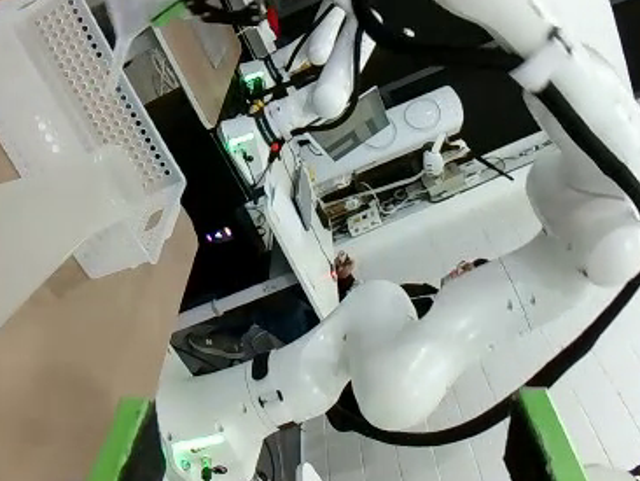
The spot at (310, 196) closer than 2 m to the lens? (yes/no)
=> no
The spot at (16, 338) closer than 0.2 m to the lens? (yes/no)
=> no
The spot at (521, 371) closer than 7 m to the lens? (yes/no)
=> yes
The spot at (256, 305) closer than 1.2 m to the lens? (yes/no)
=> no
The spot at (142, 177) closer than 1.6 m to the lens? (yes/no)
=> yes
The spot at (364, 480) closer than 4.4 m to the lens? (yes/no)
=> yes
